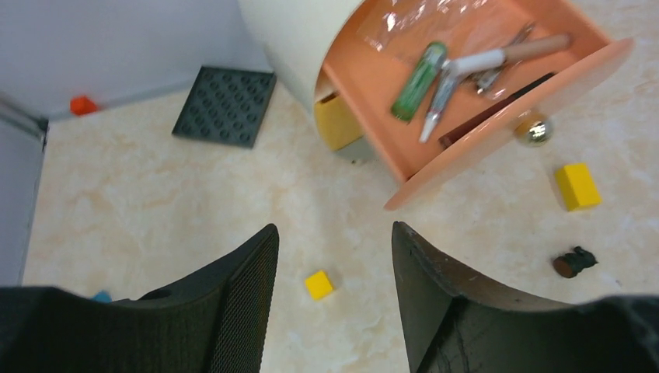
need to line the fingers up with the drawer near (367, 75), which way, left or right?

right

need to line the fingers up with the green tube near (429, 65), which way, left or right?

right

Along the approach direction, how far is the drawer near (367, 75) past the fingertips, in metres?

roughly 0.17 metres

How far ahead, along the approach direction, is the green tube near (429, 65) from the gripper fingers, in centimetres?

roughly 16 centimetres

